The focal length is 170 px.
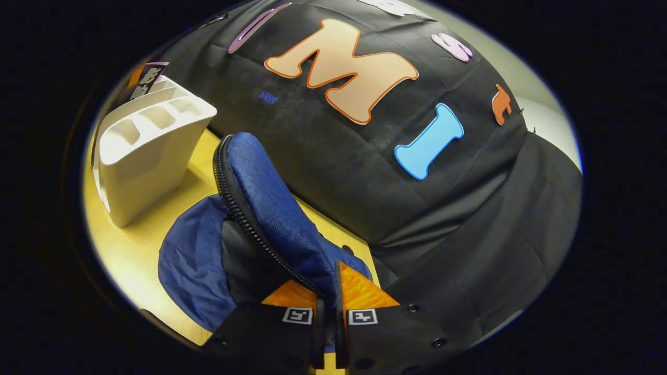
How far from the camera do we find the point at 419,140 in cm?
45.6

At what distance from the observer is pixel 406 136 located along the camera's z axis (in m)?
0.452

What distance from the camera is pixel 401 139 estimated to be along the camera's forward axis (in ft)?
1.499

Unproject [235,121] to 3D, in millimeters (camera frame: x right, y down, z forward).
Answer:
(-317, -260, 422)

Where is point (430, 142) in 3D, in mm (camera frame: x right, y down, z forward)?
(313, -184, 457)

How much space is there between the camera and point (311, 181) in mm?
527

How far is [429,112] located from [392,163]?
0.777 feet

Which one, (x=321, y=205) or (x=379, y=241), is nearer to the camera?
(x=321, y=205)

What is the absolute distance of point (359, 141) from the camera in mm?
463

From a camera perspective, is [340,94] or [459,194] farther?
[459,194]

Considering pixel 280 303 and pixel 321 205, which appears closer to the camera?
pixel 280 303

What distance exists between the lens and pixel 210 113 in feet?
0.634

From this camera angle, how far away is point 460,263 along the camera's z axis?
1.816 feet

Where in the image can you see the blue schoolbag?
(271, 208)

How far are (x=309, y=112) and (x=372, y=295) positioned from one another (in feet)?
1.571

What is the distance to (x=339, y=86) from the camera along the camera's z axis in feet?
1.231

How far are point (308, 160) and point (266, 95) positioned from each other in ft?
0.880

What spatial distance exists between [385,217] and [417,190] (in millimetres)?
164
